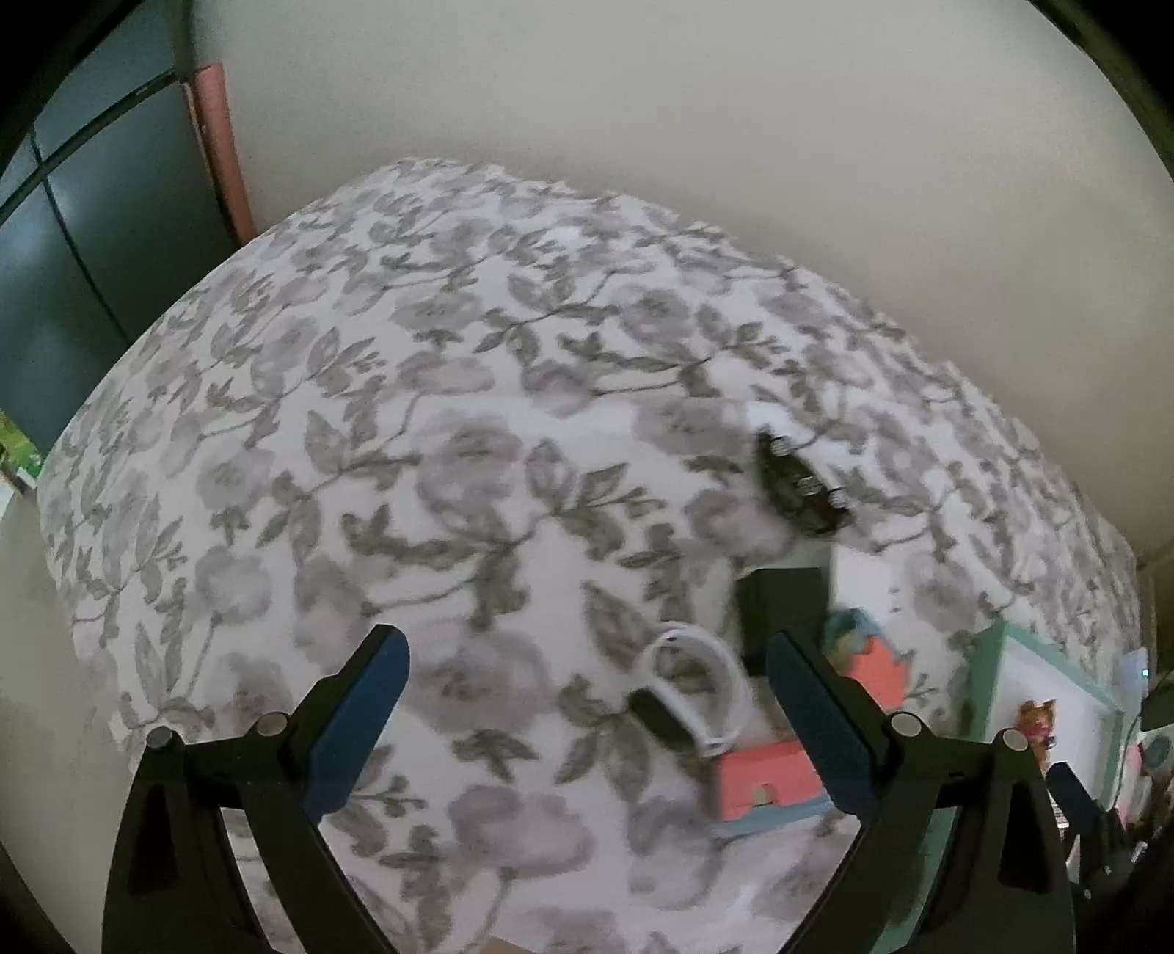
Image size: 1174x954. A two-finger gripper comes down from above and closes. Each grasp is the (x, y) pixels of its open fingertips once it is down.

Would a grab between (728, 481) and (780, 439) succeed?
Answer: Yes

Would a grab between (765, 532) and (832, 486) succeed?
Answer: Yes

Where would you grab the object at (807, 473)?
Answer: [[730, 489], [858, 518]]

